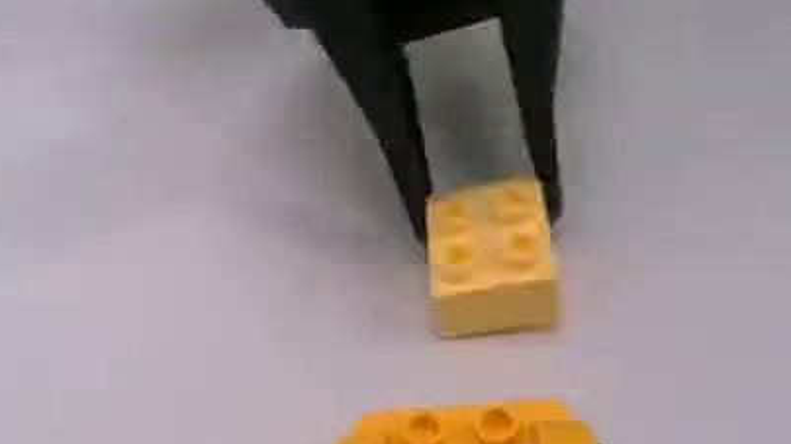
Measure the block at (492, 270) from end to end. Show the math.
True size: about 4.1 cm
Edges: (484, 186), (499, 330)
Size in the image = sqrt((499 - 484)^2 + (330 - 186)^2) = 145 px
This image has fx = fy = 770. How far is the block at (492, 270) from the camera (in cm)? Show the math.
Depth = focal length * true size / size in the image = 770 * 4.1 / 145 = 21.8 cm
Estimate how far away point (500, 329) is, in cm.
20.9
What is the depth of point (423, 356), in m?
0.211
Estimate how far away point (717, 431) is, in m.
0.186
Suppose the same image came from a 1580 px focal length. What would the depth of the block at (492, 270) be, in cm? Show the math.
Depth = focal length * true size / size in the image = 1580 * 4.1 / 145 = 44.7 cm
